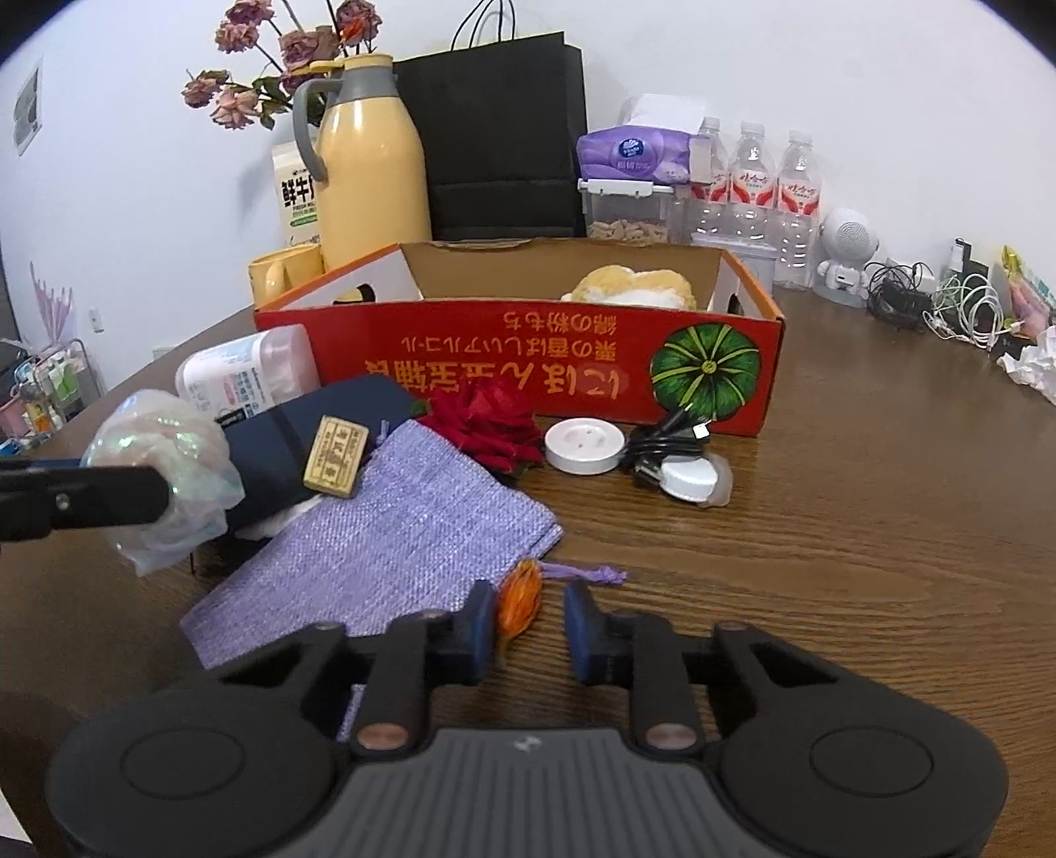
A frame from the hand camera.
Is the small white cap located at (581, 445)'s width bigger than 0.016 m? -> Yes
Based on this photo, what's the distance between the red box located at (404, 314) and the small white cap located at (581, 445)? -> 0.123 m
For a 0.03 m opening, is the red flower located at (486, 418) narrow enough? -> No
